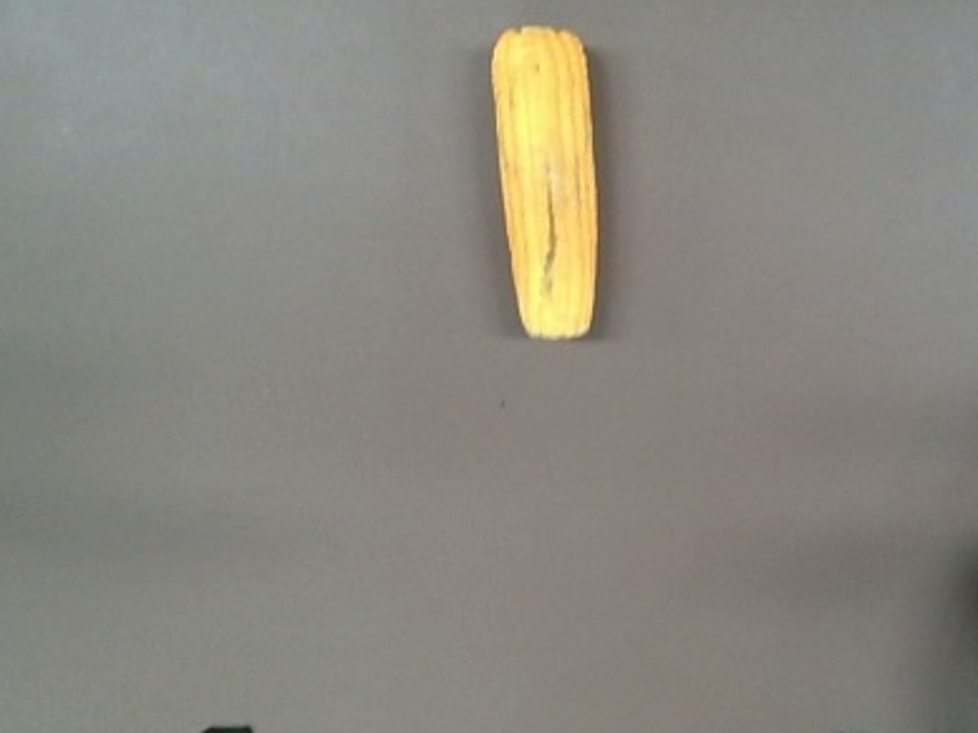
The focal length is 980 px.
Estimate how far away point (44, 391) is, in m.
0.546
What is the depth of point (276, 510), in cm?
56.3
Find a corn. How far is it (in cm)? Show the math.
Position in the image: (540, 64)
Opposite edges: (536, 29), (561, 338)
Size in the image = sqrt((561 - 536)**2 + (338 - 29)**2) = 310 px
Actual size ~ 15.3 cm
Depth = focal length * actual size / size in the image = 980 * 15.3 / 310 = 48.4 cm
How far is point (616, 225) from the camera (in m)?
0.528
